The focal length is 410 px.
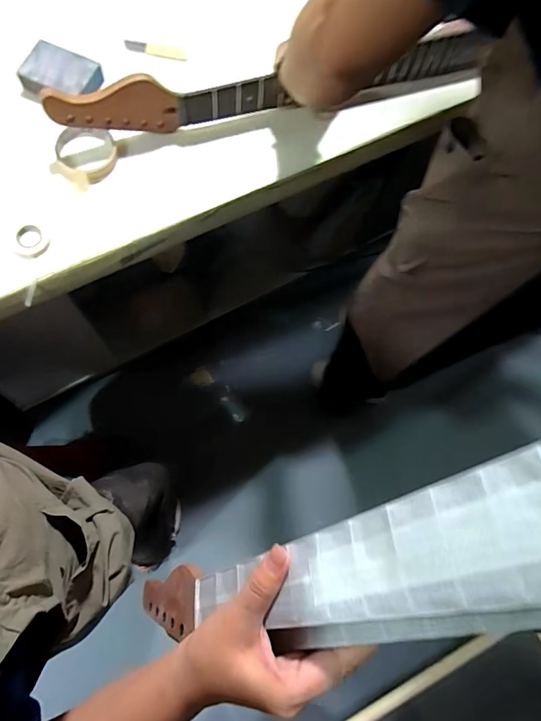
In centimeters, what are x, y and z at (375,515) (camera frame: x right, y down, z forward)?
(5.0, 7.7, 19.8)

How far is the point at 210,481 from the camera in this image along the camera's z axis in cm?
120.8

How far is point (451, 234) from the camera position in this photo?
0.596m

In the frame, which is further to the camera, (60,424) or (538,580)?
(60,424)

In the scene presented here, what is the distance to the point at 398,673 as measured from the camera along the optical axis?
0.991 meters

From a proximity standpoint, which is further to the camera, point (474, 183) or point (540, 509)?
point (474, 183)

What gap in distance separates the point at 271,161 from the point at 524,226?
35.1cm

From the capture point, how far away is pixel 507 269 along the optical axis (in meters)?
0.560

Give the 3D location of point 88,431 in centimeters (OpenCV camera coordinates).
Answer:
(-56.7, 22.3, 119.5)

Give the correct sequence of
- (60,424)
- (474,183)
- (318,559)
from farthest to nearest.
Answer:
(60,424) → (474,183) → (318,559)

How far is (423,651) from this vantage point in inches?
39.82

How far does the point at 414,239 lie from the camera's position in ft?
2.134

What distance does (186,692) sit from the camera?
0.229m

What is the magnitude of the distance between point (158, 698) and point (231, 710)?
105.0 centimetres

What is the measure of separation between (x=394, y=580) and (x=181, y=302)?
1.030 metres

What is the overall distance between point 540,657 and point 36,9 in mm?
2057

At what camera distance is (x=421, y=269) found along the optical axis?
25.91 inches

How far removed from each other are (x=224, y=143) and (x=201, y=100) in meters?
0.065

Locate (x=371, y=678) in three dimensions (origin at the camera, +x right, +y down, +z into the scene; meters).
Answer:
(0.260, 0.829, 0.995)

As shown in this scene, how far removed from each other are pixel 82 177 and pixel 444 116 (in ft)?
1.737

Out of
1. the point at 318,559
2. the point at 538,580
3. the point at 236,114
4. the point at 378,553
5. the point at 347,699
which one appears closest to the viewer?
the point at 538,580

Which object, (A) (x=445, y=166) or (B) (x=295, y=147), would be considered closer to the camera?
(A) (x=445, y=166)

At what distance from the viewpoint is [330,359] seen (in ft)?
4.439
